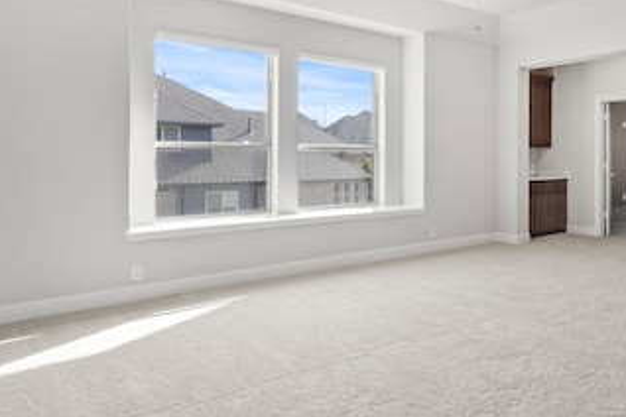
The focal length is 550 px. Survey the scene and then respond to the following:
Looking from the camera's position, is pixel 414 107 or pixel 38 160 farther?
pixel 414 107

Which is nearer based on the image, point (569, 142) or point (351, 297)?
point (351, 297)

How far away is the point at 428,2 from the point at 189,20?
2562mm

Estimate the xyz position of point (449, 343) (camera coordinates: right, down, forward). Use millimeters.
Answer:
(854, 822, 3336)

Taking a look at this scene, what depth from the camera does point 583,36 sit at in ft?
18.6

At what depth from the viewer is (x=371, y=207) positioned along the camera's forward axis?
6.47 m

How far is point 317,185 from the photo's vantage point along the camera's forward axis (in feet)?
20.1

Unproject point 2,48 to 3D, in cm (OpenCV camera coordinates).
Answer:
(-200, -110, 416)

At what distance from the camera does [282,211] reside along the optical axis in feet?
19.0

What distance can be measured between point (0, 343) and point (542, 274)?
4.18 meters

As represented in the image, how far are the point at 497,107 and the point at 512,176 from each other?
0.95m

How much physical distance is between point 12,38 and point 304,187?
2806 millimetres

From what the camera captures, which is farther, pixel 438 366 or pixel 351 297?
pixel 351 297

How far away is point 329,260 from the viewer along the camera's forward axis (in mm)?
5736

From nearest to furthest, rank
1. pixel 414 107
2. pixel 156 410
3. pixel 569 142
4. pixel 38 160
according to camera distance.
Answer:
pixel 156 410 → pixel 38 160 → pixel 414 107 → pixel 569 142

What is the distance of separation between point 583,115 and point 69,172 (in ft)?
21.8

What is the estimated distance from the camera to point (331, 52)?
19.5 feet

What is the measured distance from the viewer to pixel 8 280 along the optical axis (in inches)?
170

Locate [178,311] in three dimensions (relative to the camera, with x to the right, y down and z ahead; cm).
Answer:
(-92, 73, 442)

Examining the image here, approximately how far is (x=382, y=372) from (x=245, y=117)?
3310mm

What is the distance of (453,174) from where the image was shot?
6614mm

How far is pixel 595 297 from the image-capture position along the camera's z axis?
13.5 ft

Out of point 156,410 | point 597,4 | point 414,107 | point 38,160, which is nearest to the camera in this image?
point 156,410
